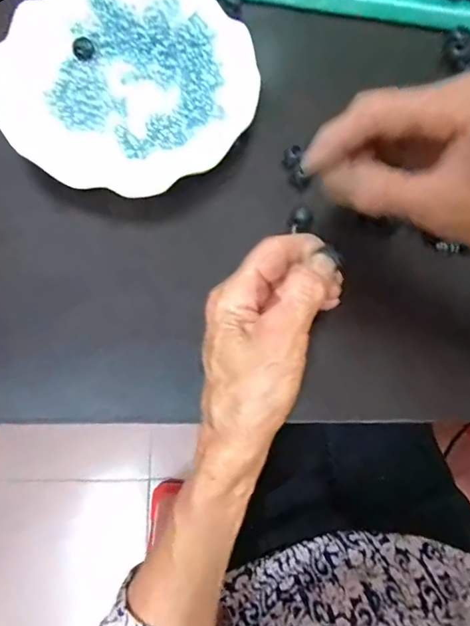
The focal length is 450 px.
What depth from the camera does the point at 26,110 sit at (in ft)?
1.018

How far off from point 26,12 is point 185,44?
0.386ft

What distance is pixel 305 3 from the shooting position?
14.38 inches

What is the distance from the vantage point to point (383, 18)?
36.8 cm

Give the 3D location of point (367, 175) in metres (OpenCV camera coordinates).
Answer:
(0.066, -0.068, 0.221)

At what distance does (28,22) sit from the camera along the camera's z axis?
32.5cm

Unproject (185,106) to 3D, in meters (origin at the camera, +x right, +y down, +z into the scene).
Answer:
(-0.036, -0.152, 0.327)

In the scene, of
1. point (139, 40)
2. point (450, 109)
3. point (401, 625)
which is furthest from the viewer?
point (139, 40)

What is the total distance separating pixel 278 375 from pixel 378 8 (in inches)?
12.90

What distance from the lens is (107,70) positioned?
1.097 ft

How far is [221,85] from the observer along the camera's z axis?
0.327m

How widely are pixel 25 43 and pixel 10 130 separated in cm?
7.6

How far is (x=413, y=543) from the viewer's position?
353 millimetres

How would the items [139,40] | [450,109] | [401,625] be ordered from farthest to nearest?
[139,40], [401,625], [450,109]

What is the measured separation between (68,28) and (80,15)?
14mm

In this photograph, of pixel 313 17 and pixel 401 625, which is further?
pixel 313 17

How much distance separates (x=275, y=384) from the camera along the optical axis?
0.224 meters

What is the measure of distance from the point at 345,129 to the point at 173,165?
0.130 metres

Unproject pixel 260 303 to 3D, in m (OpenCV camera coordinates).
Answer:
(0.014, -0.005, 0.247)

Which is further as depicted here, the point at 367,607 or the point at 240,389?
the point at 367,607

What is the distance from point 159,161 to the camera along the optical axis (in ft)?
1.012

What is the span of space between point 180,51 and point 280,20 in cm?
9.7
